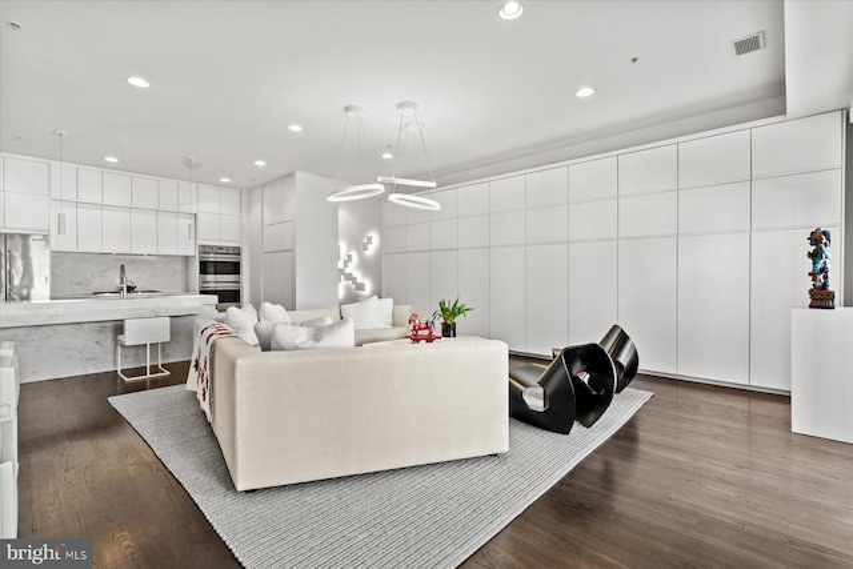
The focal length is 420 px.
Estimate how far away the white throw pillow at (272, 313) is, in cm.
425.0
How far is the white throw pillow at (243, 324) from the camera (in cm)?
368.9
